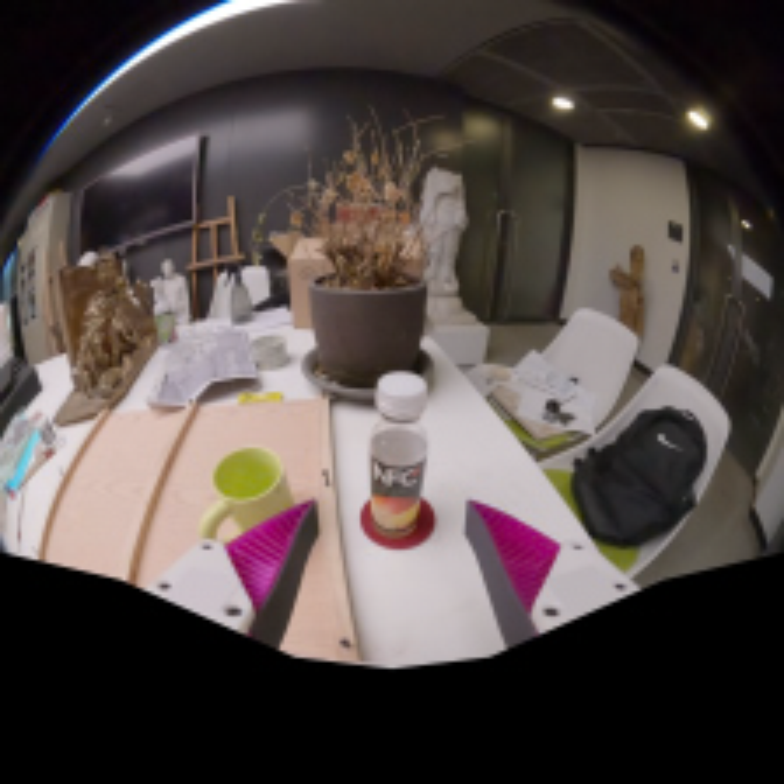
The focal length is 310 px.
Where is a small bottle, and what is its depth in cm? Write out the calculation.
Position in the image: (397, 442)
Opposite edges: (372, 455), (425, 455)
Span in the image = 425 - 372 = 53 px
Real span ~ 4.7 cm
Depth = focal length * real span / span in the image = 310 * 4.7 / 53 = 27.5 cm
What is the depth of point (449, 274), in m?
2.176
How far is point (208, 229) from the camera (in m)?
1.904
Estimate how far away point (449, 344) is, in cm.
228.7
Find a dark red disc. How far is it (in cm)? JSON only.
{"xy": [425, 519], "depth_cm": 34.6}
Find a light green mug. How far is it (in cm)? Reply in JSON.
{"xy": [250, 484], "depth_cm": 31.7}
